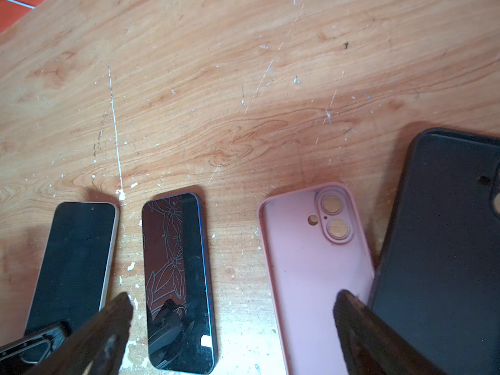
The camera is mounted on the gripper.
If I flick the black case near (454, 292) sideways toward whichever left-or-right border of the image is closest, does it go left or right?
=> Right.
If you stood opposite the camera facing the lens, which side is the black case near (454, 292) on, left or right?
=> Left.
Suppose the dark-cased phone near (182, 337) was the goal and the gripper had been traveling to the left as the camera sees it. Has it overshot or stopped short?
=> Stopped short.
